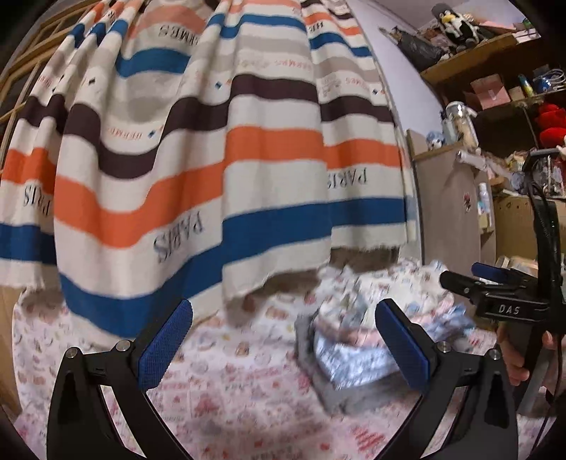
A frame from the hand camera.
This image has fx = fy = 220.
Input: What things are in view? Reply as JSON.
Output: ["striped cloth", "floral-patterned sheet", "pile of folded fabric", "cluttered shelves", "black grippers with blue pads", "hand"]
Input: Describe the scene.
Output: A striped cloth in white, orange, blue and brown hangs over a surface covered with a floral-patterned sheet. A pile of folded fabric sits on the sheet, and cluttered shelves stand on the right. A black gripper with blue pads reaches in from the bottom, and another gripper is visible at the right with a person's hand near it.
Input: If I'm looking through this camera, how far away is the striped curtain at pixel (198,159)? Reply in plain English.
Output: Depth: 338 mm.
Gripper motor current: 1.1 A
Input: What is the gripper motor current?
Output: 1.1 A
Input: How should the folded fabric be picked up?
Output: Grip several layers together and lift slowly so the folds stay in place.
